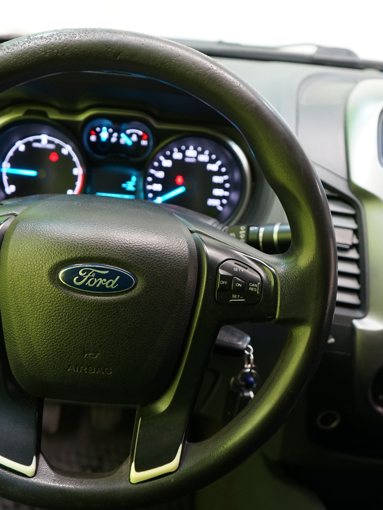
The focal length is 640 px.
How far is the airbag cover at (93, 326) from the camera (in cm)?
51.8
